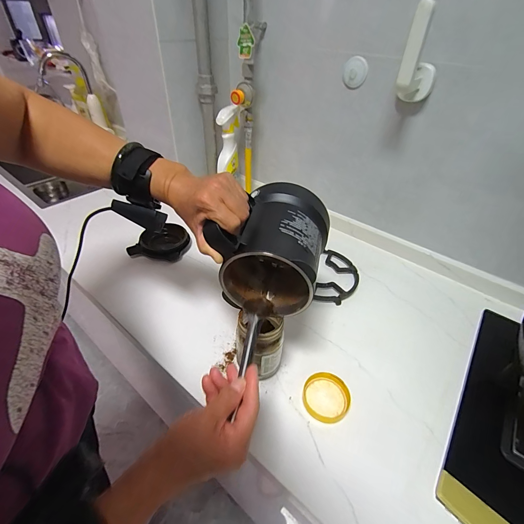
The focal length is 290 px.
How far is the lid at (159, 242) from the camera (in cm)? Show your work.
Opposite edges: (128, 247), (184, 254)
Actual size ≈ 14.1 cm
Apparent size = sqrt((184 - 128)^2 + (254 - 247)^2) = 56 px
Distance from the camera = focal length * actual size / apparent size = 290 * 14.1 / 56 = 73.0 cm
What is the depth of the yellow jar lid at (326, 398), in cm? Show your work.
Opposite edges: (326, 372), (326, 423)
Actual size ≈ 8.1 cm
Apparent size = 423 - 372 = 51 px
Distance from the camera = focal length * actual size / apparent size = 290 * 8.1 / 51 = 46.1 cm
